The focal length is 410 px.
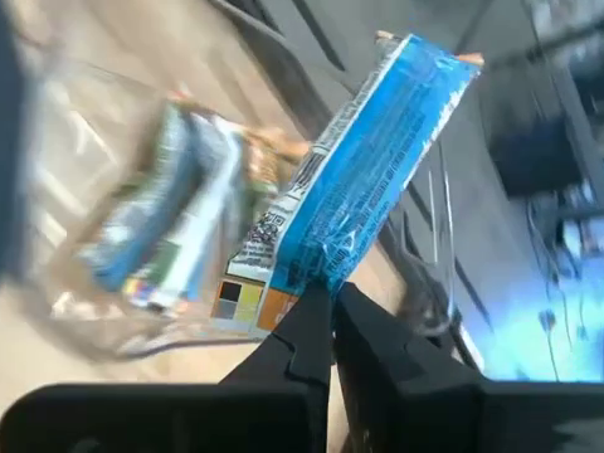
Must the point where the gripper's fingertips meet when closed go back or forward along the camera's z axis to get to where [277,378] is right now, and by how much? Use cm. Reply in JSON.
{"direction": "back", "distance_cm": 5.0}

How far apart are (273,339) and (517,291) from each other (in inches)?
128.53

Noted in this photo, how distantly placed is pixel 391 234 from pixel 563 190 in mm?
3056

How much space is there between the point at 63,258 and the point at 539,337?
352.2 cm

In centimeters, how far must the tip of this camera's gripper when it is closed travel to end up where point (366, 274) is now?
28.4

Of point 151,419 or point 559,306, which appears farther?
point 559,306

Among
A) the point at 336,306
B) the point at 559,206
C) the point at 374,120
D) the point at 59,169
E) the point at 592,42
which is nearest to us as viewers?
the point at 336,306

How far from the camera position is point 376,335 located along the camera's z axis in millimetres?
75

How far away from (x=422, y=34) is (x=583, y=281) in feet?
8.870

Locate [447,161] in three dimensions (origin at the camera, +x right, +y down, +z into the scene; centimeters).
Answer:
(86.8, -38.8, 247.2)

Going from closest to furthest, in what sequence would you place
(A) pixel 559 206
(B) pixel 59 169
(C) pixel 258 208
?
(B) pixel 59 169 < (C) pixel 258 208 < (A) pixel 559 206

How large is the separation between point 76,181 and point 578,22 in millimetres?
3749

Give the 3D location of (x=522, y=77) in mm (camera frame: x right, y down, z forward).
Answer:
(1665, -1126, 3122)

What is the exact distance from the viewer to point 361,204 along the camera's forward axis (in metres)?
0.111

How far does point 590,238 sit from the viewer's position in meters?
3.630

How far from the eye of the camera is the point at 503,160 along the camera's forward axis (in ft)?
9.718

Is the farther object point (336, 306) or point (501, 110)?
point (501, 110)

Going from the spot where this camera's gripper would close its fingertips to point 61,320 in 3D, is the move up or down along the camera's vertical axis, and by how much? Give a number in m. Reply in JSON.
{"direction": "down", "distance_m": 0.029}

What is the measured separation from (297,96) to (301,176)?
25.8 cm

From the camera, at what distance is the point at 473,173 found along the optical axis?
2710 millimetres

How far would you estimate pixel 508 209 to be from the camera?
3.061m

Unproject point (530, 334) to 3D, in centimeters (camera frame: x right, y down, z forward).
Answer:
(163.9, 77.3, 296.1)

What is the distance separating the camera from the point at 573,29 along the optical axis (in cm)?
298.1

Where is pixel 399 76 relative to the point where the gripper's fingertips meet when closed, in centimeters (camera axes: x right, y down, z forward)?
(2.0, -6.2, 0.8)

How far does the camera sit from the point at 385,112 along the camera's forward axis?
0.377ft

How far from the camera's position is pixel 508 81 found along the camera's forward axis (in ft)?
10.361

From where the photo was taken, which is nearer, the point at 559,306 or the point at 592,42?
the point at 592,42
